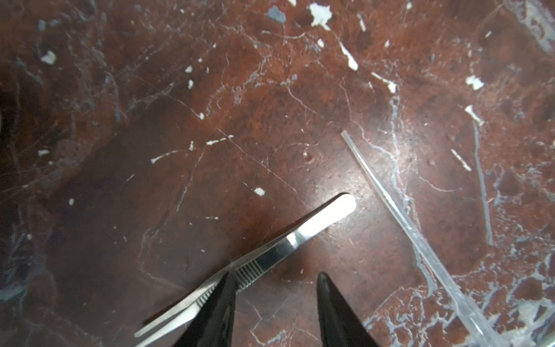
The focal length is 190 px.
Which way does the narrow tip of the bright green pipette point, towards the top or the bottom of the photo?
The pipette is translucent and colourless rather than bright green, and its narrow tip points towards the top of the photo.
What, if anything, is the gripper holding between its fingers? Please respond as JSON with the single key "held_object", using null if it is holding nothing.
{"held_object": null}
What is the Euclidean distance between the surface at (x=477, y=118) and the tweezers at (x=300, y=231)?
4.1 in
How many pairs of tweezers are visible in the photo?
There is one pair of tweezers visible.
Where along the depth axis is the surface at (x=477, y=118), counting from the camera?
3.9 in
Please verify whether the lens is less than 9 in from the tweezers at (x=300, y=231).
yes
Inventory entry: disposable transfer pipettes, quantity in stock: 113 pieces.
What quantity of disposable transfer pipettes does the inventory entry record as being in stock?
The inventory entry records 113 pieces in stock.
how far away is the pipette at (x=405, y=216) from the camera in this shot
4.1 in
